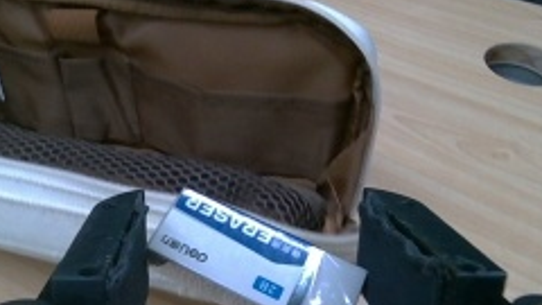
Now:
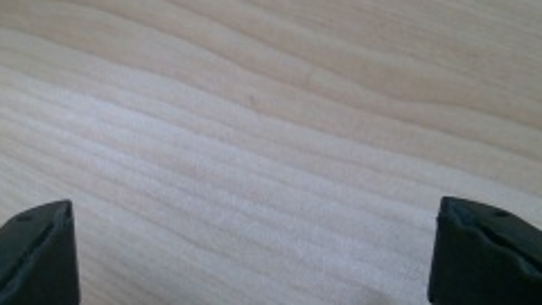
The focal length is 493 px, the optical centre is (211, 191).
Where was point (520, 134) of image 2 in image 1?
out of view
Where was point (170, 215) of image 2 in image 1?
out of view
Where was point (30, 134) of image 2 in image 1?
out of view
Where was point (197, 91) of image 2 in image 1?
out of view
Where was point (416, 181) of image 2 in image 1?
out of view
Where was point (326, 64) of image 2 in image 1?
out of view
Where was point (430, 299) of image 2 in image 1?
on the gripper
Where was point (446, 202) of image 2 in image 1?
on the gripper
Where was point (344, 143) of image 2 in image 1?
out of view
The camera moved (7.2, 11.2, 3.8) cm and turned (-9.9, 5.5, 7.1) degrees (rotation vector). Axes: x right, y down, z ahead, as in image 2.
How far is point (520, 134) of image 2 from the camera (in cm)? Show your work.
Same point in image 1: out of view, so can't triangulate
Depth ≈ 13.7 cm
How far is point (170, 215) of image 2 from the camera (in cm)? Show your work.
Same point in image 1: out of view, so can't triangulate
Depth ≈ 12.7 cm
